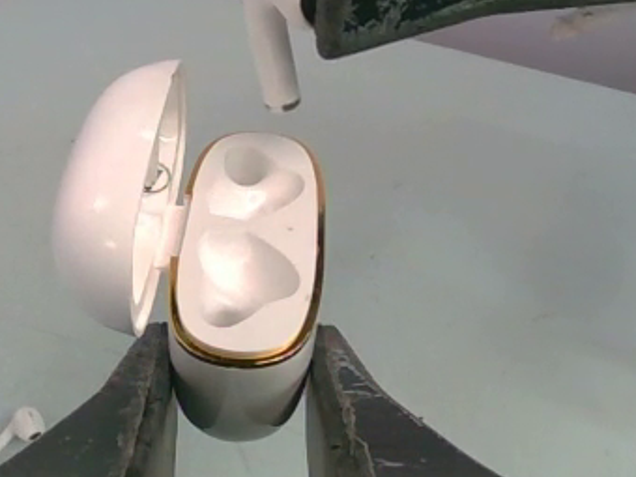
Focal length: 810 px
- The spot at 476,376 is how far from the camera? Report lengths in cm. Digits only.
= 44.2
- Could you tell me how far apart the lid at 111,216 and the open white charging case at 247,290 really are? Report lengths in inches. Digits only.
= 0.9
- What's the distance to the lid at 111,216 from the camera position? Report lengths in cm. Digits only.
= 10.7
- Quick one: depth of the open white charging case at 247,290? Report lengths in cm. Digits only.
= 11.9
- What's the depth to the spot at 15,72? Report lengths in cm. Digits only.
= 69.9
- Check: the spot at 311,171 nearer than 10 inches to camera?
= yep
